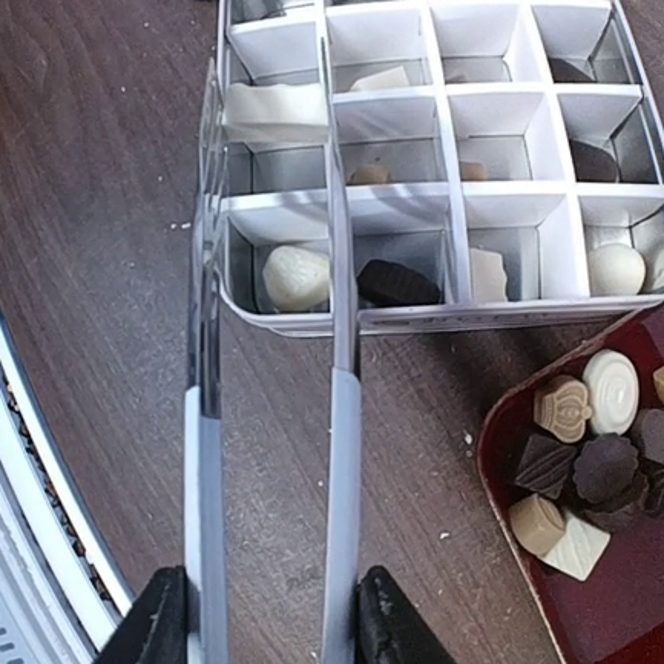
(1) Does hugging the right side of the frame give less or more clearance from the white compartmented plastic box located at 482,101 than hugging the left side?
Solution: less
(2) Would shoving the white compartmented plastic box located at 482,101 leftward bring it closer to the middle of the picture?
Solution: yes
